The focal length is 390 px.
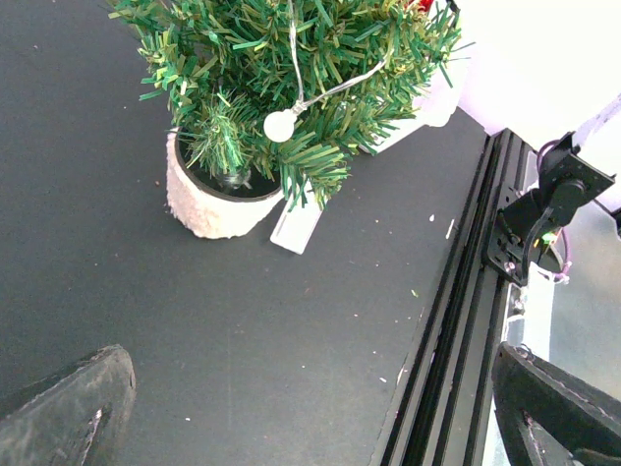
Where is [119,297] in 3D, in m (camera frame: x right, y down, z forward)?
(-0.142, 0.048, 0.287)

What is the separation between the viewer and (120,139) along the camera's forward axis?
360 millimetres

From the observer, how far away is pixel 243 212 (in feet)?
1.023

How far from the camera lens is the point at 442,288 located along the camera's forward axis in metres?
0.449

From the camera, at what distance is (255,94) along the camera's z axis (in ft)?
0.703

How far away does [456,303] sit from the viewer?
451 millimetres

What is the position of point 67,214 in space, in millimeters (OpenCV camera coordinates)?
(-191, -14, 302)

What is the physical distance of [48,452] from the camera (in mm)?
67

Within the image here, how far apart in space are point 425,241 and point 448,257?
0.118ft

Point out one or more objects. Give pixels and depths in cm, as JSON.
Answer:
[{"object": "fuzzy white pot", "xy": [208, 203], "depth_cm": 28.8}, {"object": "white bead", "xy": [279, 125], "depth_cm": 19.9}, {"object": "pale tag", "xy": [297, 227], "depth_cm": 39.6}]

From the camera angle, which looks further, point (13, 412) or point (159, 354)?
point (159, 354)

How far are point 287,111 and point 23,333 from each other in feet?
0.729

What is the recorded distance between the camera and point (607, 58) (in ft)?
2.142

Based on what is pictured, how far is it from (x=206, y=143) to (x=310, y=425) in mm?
229

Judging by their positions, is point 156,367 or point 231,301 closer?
point 156,367

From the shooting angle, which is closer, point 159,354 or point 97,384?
point 97,384

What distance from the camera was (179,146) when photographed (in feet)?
0.963

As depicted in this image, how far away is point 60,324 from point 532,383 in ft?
0.934
